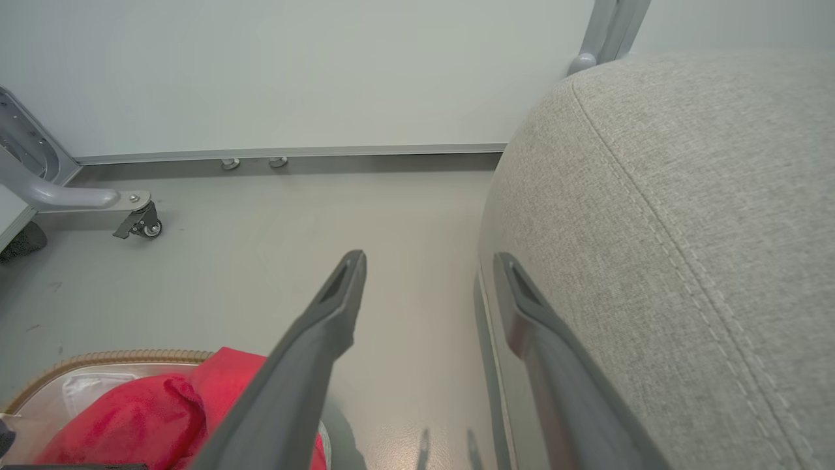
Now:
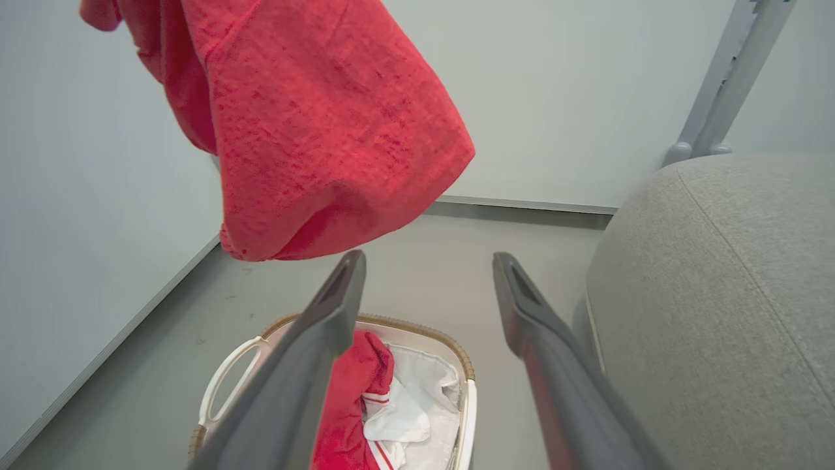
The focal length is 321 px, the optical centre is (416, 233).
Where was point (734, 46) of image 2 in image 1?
out of view
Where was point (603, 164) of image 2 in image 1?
[496, 90]
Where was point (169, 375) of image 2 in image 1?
out of view
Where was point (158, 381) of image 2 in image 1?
out of view
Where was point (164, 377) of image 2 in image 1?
out of view
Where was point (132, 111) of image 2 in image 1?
out of view
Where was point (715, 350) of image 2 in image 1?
[632, 409]
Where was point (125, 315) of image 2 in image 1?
out of view
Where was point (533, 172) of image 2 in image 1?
[415, 106]
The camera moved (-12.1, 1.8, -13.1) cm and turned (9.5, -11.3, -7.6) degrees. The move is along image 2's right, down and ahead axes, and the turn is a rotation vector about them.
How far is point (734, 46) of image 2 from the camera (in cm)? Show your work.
Match in image 1: out of view, so can't triangulate
Estimated depth ≈ 46.8 cm
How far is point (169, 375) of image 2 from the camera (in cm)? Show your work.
Match in image 1: out of view, so can't triangulate
Estimated depth ≈ 55.0 cm
